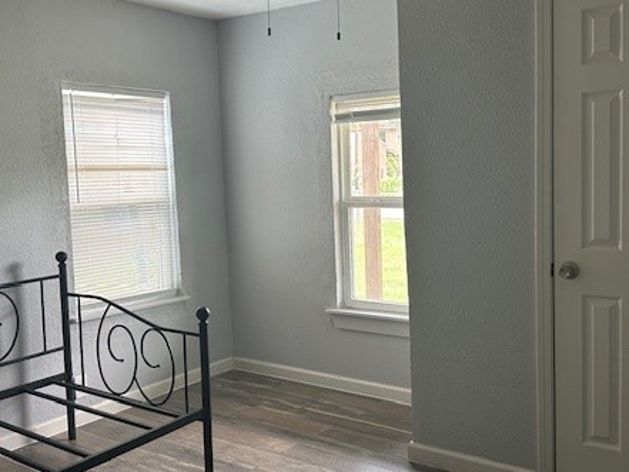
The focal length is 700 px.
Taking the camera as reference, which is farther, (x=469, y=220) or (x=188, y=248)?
(x=188, y=248)

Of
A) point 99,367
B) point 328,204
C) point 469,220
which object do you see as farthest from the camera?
point 328,204

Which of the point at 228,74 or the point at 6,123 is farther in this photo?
the point at 228,74

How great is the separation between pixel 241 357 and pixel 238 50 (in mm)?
2106

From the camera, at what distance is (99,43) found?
3.94 m

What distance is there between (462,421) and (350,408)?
104cm

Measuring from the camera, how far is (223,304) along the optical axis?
4848mm

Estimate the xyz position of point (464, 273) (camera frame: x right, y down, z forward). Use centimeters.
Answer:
(66, 16, 310)

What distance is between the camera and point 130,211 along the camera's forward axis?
4.22 m

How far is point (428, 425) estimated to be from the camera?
3282mm

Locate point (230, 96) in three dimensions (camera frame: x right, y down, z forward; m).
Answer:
(-0.57, -0.95, 4.72)

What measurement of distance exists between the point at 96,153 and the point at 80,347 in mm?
1114

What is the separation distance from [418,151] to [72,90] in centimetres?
199

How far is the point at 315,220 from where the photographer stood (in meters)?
4.43

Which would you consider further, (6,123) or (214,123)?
(214,123)

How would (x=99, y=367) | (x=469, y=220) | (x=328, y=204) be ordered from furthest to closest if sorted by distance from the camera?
(x=328, y=204)
(x=99, y=367)
(x=469, y=220)

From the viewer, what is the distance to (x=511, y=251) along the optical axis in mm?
2965

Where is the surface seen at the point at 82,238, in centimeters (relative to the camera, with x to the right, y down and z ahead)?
(-132, 2, 392)

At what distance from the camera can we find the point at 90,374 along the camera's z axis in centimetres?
400

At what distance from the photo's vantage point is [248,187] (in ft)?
15.5

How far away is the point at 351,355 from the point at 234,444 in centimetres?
103

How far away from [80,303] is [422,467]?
2029 millimetres

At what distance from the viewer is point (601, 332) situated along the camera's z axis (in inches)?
110
